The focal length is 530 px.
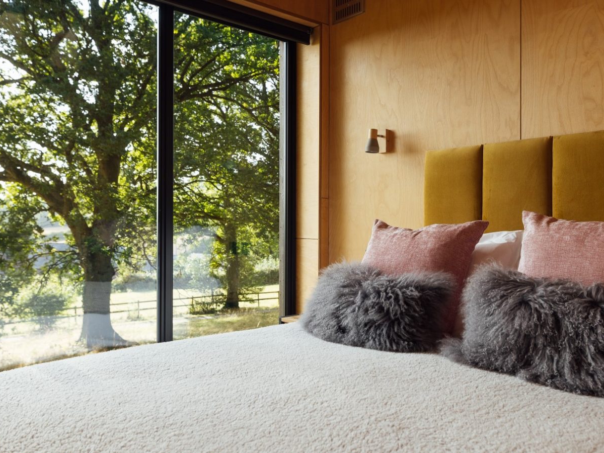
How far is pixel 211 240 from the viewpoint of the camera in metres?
3.05

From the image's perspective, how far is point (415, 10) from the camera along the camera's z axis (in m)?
2.86

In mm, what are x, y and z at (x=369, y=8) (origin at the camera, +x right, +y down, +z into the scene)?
(399, -1291, 3128)

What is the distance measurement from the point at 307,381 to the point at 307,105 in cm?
238

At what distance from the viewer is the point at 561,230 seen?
1.62 metres

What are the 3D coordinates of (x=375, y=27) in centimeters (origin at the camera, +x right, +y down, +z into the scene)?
(43, -116, 309)

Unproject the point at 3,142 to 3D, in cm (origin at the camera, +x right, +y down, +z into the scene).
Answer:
(-132, -37, 241)

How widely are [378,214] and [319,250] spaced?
49cm

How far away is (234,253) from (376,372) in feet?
6.11

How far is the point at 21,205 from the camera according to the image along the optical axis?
7.98ft

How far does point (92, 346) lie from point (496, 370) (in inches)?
77.0

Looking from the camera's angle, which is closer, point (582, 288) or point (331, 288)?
point (582, 288)

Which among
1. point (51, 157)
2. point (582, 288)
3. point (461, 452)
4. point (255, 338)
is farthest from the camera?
point (51, 157)

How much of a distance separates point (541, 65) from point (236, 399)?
6.50 ft

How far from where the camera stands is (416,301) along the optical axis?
1.70m

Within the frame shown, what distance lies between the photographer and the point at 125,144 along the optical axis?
2.74 m

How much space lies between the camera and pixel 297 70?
11.3 feet

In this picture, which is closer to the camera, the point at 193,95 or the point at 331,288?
the point at 331,288

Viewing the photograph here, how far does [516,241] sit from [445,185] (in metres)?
0.63

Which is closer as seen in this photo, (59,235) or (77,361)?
(77,361)

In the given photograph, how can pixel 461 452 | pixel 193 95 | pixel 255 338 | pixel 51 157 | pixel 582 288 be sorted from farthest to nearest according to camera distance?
pixel 193 95
pixel 51 157
pixel 255 338
pixel 582 288
pixel 461 452

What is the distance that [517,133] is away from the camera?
2384 mm

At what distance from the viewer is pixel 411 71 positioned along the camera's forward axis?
9.39 feet
